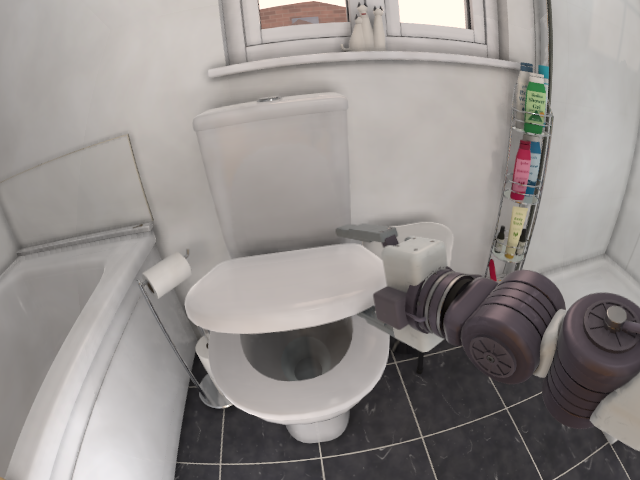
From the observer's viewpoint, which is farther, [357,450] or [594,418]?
[357,450]

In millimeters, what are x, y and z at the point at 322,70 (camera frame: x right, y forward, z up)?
(7, 741, 450)

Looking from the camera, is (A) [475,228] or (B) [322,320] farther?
(A) [475,228]

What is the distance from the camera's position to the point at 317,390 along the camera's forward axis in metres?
0.457

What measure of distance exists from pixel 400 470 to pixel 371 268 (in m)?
0.637

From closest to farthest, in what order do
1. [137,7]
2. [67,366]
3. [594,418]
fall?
[594,418], [67,366], [137,7]

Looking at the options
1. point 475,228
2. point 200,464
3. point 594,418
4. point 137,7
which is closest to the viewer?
point 594,418

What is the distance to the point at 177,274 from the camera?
69.2cm

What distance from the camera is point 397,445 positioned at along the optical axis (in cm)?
74.3

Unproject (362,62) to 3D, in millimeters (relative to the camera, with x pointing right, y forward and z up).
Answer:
(115, 739, 479)

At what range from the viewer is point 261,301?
0.388 metres

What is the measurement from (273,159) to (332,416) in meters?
0.539

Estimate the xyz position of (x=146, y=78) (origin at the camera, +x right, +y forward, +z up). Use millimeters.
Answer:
(-476, 679, 443)

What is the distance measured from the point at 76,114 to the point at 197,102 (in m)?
0.408

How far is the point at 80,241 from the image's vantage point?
2.787 ft

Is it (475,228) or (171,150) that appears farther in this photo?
(475,228)

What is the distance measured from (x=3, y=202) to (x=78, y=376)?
0.916 metres

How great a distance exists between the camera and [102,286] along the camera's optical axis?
638 mm

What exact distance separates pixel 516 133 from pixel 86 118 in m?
1.391

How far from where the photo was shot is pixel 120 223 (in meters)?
0.874

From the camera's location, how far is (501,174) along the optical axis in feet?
3.135

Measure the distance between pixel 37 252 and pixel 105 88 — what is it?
69.6 centimetres

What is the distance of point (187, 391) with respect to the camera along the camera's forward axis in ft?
3.118
